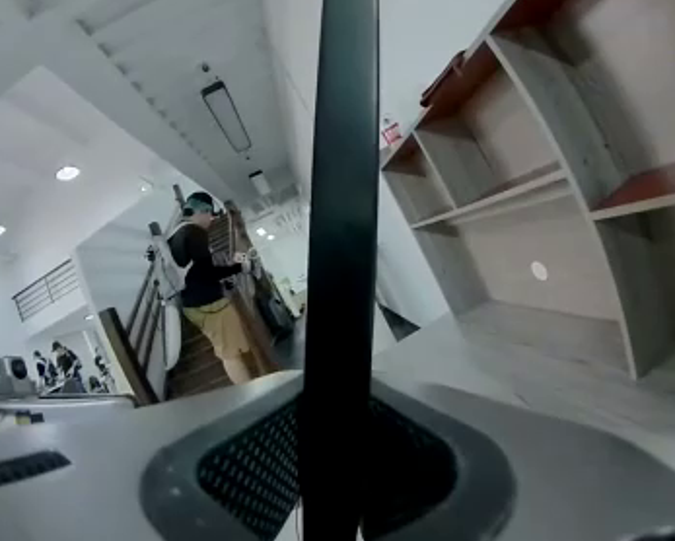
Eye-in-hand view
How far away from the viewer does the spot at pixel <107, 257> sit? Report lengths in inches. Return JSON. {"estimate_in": 126.6}
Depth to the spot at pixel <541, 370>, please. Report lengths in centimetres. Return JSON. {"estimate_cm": 50.6}
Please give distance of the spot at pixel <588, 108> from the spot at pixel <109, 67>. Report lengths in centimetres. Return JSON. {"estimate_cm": 247.0}
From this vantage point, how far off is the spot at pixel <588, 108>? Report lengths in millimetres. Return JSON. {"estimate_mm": 311}
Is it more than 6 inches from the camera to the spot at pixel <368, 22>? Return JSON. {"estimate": false}
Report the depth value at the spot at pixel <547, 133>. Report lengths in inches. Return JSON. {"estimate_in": 12.2}
